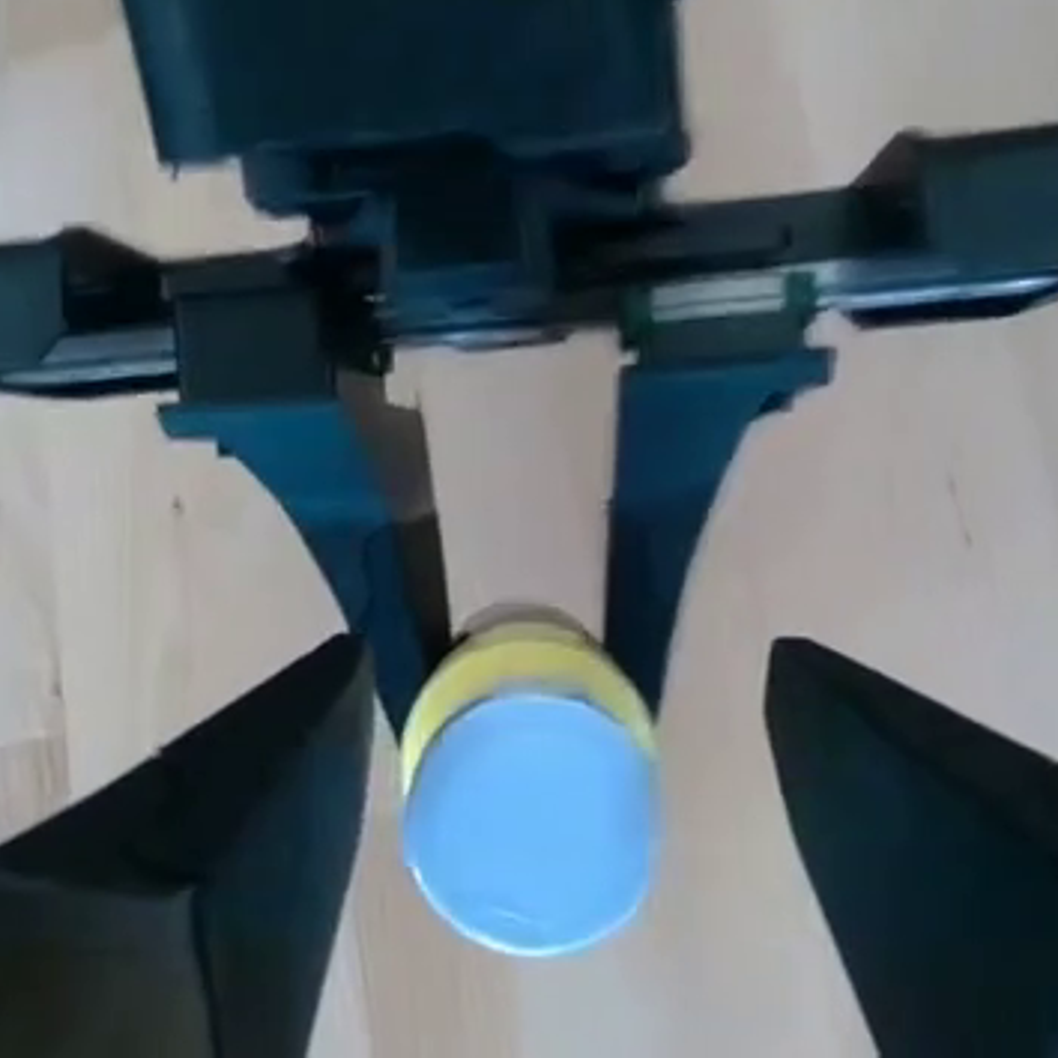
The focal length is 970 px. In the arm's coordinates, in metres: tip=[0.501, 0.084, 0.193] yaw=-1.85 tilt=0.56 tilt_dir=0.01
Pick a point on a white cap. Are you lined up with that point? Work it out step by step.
White cap: at (530, 820)
Going straight down, the gripper lands at: (582, 679)
Error right in the picture ≈ -0.004 m
Error up in the picture ≈ -0.014 m
Picture right, in the arm's axes = (cos(yaw), sin(yaw)) = (cos(-1.85), sin(-1.85)) = (-0.276, -0.961)
Picture up, in the arm's axes = (-sin(yaw), cos(yaw)) = (0.961, -0.276)
Move = error right * picture right + error up * picture up = -0.004 * (-0.276, -0.961) + (-0.014) * (0.961, -0.276) = (-0.012, 0.008) m
Target = tip + move = (0.501, 0.084) + (-0.012, 0.008) = (0.489, 0.092) m
Distance to move = sqrt((-0.012)^2 + 0.008^2) = 0.014 m
Lined up (within 0.02 m)? 0.014 < 0.02, so yes
